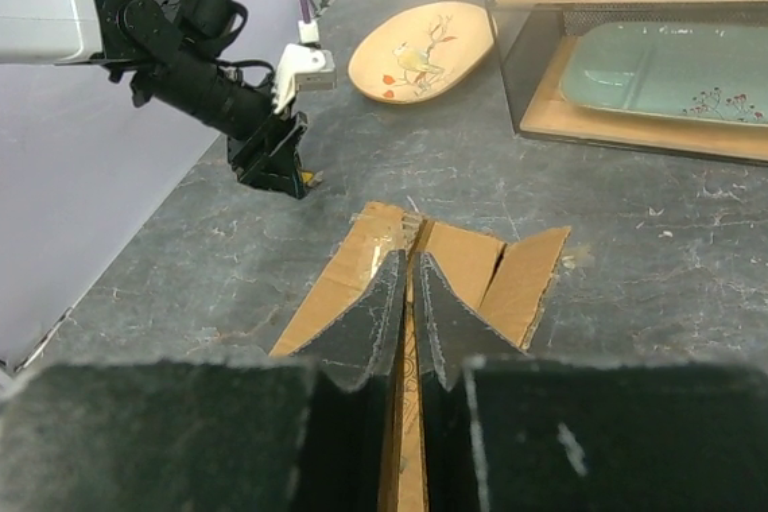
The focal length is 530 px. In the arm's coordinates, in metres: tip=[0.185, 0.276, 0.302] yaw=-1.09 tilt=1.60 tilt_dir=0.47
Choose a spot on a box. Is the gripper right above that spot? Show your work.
Box: pixel (501, 279)
Where the gripper would land: (558, 494)
Gap right in the picture ~ 0.003 m
Gap up in the picture ~ 0.085 m
Picture right, in the arm's axes = (cos(yaw), sin(yaw)) = (cos(-1.09), sin(-1.09)) = (0.462, -0.887)
Picture up, in the arm's axes = (-sin(yaw), cos(yaw)) = (0.887, 0.462)
Move = gap right * picture right + gap up * picture up = 0.003 * (0.462, -0.887) + 0.085 * (0.887, 0.462) = (0.077, 0.037) m
New position = tip + move = (0.185, 0.276) + (0.077, 0.037) = (0.262, 0.313) m
Length of the move = sqrt(0.077**2 + 0.037**2) = 0.085 m
Lined up (within 0.02 m)? 0.085 >= 0.02, so no
